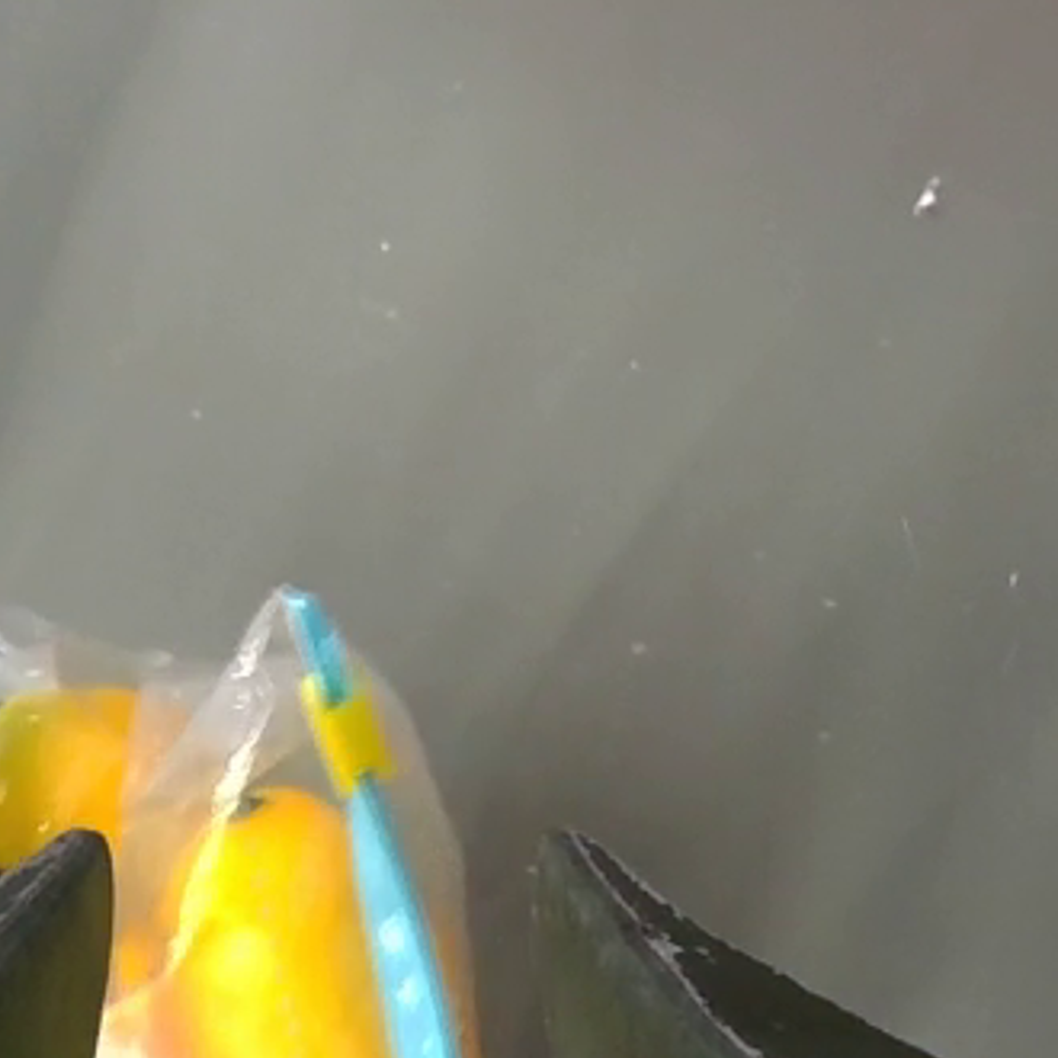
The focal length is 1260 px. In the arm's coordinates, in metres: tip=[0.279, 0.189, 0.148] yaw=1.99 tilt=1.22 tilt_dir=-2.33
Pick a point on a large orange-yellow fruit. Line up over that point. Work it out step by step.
Large orange-yellow fruit: pixel (264, 1014)
Where the gripper would land: (836, 878)
Gap right in the picture ~ -0.047 m
Gap up in the picture ~ -0.023 m
Picture right, in the arm's axes = (cos(yaw), sin(yaw)) = (cos(1.99), sin(1.99)) = (-0.407, 0.913)
Picture up, in the arm's axes = (-sin(yaw), cos(yaw)) = (-0.913, -0.407)
Move = gap right * picture right + gap up * picture up = -0.047 * (-0.407, 0.913) + (-0.023) * (-0.913, -0.407) = (0.040, -0.034) m
Goal = tip + move = (0.279, 0.189) + (0.040, -0.034) = (0.319, 0.155) m
Distance to move = sqrt(0.040**2 + (-0.034)**2) = 0.052 m
Lined up before moving (within 0.02 m)? 0.052 >= 0.02, so no
